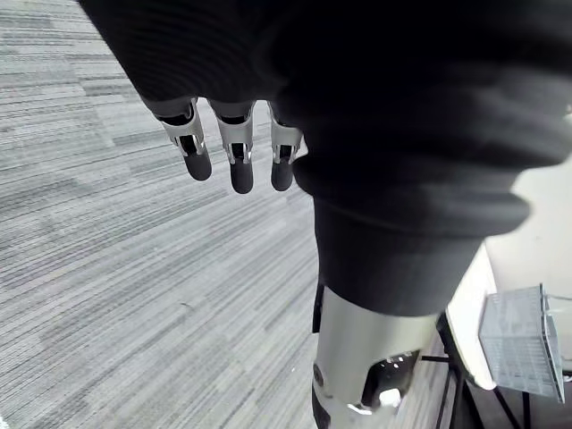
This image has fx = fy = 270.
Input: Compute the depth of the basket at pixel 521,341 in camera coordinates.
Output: about 95.2 cm
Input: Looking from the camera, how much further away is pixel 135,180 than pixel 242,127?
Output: about 47.8 cm
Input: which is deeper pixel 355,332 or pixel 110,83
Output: pixel 110,83
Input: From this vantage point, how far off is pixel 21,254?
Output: about 46.7 cm
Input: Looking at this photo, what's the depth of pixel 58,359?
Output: about 46.9 cm
